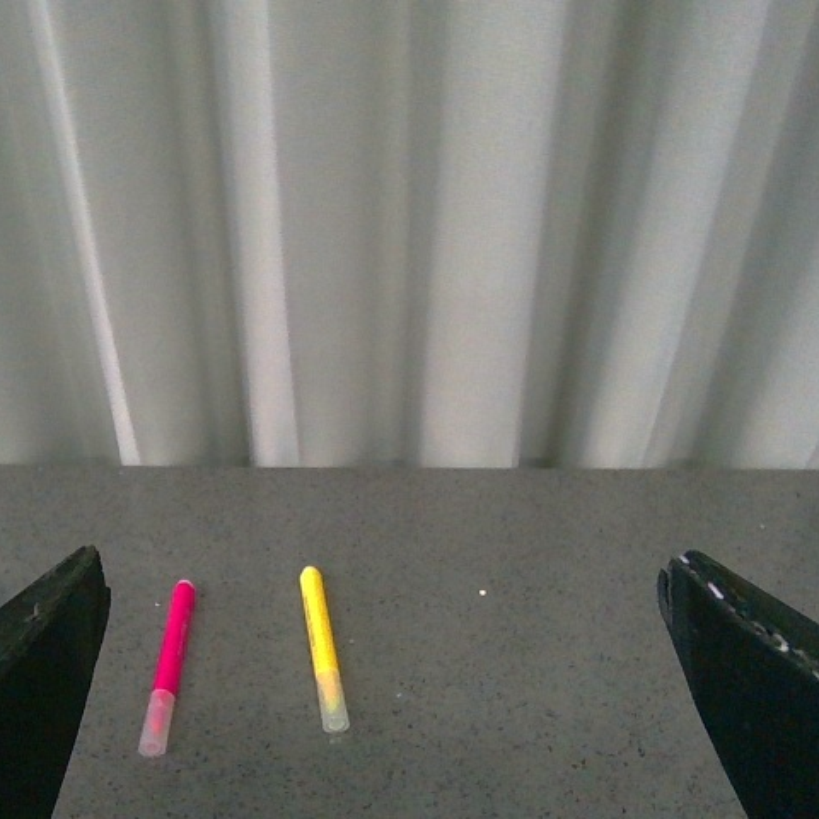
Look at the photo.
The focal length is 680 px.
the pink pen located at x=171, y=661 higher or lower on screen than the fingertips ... lower
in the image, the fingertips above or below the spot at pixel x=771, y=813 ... above
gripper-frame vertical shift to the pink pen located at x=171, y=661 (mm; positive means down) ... 283
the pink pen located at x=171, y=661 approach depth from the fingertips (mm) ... 221
